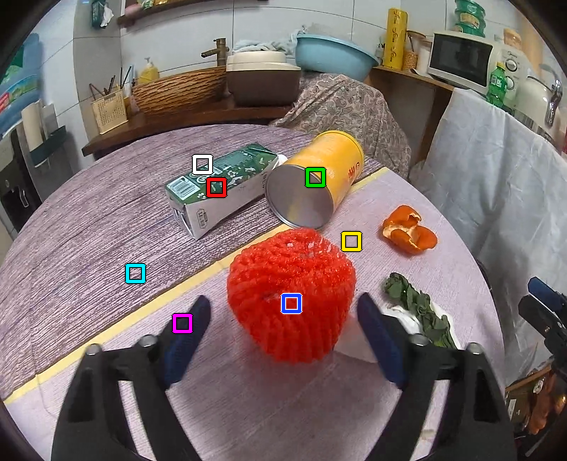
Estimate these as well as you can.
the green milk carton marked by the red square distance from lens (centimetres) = 17.6
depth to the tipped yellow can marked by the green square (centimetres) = 16.1
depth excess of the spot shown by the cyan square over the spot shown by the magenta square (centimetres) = 8.3
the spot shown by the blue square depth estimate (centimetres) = 9.3
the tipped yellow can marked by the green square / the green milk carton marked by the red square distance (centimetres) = 8.3
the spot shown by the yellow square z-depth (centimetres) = 20.3
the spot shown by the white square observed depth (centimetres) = 29.4
